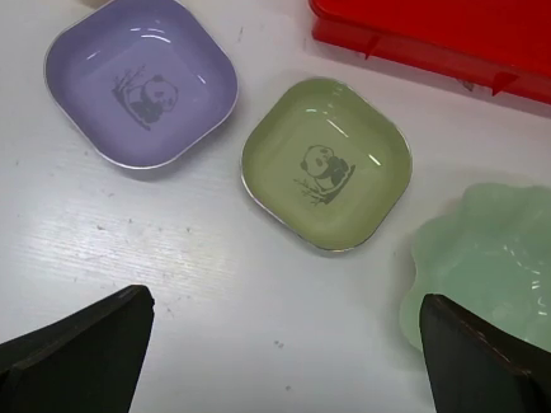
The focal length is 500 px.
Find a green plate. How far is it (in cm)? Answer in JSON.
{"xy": [324, 159], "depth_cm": 48.5}
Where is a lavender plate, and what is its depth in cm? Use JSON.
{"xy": [139, 74], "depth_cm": 45.7}
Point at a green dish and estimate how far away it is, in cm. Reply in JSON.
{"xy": [519, 254], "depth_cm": 51.7}
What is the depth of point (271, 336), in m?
0.46
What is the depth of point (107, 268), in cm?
43.4
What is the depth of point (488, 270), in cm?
50.8
